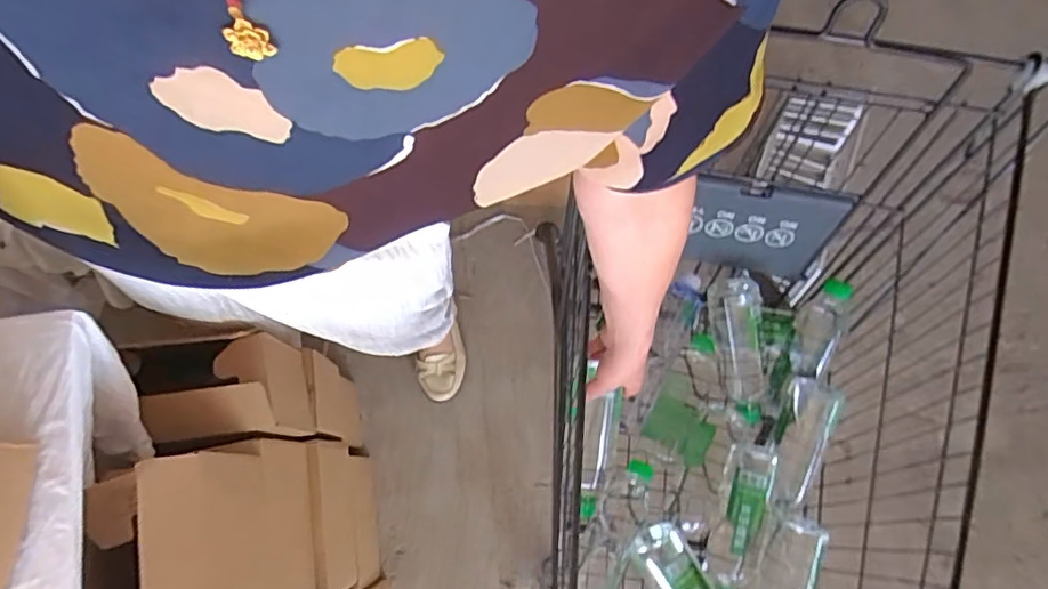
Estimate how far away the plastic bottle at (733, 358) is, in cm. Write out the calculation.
Edge pixels: (744, 271), (750, 426)
Real size ≈ 21.0 cm
Size in the image = sqrt((750 - 744)^2 + (426 - 271)^2) = 155 px
Focal length ≈ 640 px
Distance = focal length * real size / size in the image = 640 * 21.0 / 155 = 86.7 cm
